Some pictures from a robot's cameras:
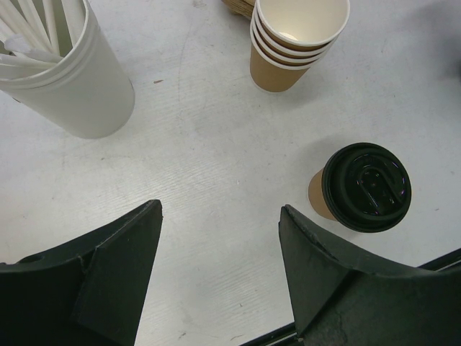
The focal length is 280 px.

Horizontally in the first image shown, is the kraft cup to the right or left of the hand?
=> right
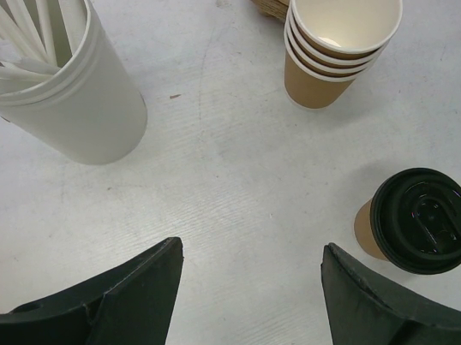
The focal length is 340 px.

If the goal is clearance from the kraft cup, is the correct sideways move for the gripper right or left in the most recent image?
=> left
